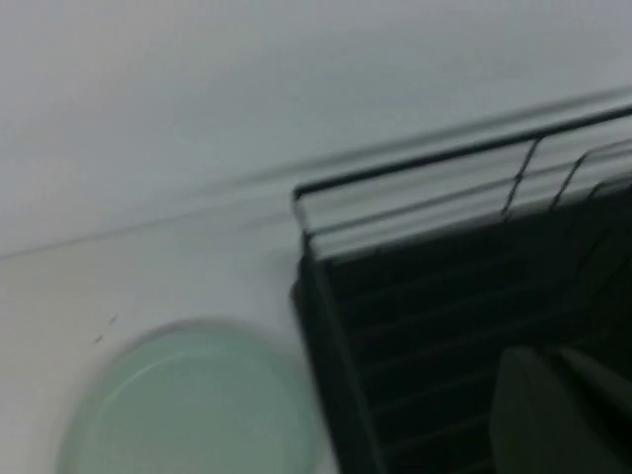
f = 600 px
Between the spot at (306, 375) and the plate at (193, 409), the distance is 94 mm.
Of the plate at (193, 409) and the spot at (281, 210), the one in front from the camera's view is the plate at (193, 409).
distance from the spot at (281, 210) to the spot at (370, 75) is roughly 157 mm
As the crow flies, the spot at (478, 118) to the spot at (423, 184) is 81 mm.
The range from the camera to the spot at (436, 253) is 555 mm.
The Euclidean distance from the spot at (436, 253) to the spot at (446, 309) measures 58 mm.
